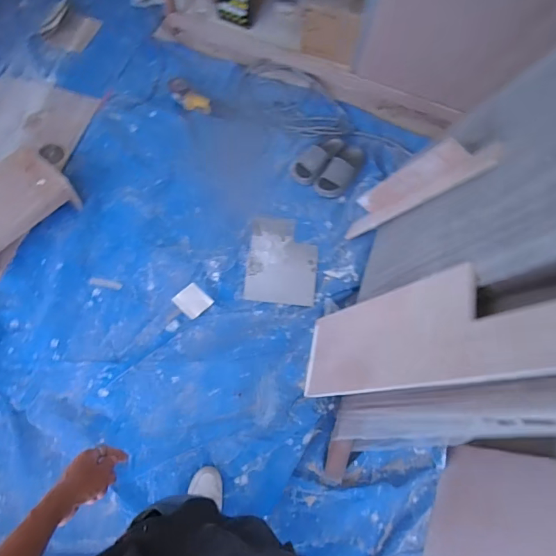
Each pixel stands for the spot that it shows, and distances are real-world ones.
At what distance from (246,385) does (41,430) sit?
640mm

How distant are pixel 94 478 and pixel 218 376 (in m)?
0.785

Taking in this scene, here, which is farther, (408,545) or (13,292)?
(13,292)

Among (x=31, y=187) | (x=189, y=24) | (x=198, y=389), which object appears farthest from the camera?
(x=189, y=24)

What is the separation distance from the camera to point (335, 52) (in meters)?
2.022

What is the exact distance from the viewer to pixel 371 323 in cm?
123.2

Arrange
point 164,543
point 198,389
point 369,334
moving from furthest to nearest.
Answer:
1. point 198,389
2. point 369,334
3. point 164,543

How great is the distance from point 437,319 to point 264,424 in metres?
0.623

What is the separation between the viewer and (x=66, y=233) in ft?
5.332

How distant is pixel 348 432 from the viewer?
1.333 metres

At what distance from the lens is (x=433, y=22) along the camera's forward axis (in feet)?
5.689

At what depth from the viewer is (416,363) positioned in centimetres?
106.9

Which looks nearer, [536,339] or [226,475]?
[536,339]

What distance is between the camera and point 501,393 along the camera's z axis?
86.8 cm

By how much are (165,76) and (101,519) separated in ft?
5.789

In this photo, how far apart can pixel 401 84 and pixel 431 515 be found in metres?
1.663

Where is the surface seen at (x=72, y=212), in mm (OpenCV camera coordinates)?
(-794, -253, 1684)

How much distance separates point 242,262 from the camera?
1597 millimetres

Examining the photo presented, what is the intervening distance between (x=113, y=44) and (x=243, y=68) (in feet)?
2.305

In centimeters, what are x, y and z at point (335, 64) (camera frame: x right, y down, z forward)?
(26.7, -99.6, 203.8)

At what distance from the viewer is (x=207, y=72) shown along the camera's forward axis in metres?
1.987

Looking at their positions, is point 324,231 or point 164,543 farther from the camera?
point 324,231

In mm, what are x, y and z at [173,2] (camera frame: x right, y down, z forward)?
(-479, -1268, 2010)
